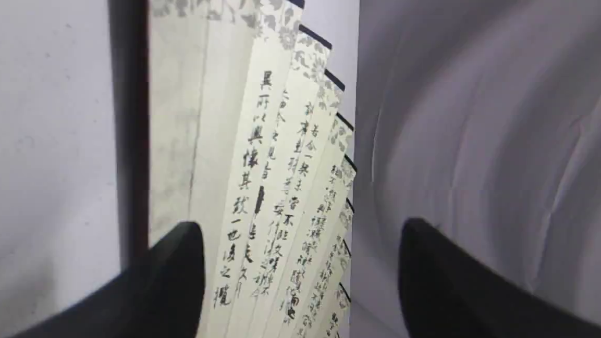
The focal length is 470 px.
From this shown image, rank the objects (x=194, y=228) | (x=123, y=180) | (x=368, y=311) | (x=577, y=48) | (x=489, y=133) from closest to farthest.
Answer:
(x=194, y=228), (x=123, y=180), (x=577, y=48), (x=489, y=133), (x=368, y=311)

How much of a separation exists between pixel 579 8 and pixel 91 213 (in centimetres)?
120.4

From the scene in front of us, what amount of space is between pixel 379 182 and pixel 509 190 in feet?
1.216

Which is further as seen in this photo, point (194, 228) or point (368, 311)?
point (368, 311)

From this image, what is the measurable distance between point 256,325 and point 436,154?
1.180m

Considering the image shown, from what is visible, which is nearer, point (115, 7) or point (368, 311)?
point (115, 7)

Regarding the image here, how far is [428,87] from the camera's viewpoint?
1.242 m

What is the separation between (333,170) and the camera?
1.156 feet

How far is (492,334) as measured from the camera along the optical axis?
0.236 ft

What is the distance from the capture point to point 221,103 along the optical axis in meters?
0.173

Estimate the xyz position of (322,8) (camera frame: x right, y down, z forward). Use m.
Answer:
(0.013, -0.096, 0.275)

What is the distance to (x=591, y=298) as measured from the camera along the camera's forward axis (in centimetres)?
151.0

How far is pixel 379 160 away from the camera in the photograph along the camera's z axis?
1.406 meters

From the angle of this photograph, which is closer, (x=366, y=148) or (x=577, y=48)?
(x=577, y=48)

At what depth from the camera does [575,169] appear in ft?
4.210

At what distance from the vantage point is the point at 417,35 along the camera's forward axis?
1167 millimetres

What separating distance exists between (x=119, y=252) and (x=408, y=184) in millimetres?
1347

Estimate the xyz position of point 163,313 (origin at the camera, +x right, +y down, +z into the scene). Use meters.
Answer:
(-0.025, 0.027, 0.089)

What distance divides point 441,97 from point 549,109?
26.8 centimetres

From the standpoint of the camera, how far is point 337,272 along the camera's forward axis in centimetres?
44.8

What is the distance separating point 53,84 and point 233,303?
0.149 metres

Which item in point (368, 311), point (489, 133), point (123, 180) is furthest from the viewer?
point (368, 311)

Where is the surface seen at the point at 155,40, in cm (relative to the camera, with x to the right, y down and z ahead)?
(-4.0, -3.6, 12.9)
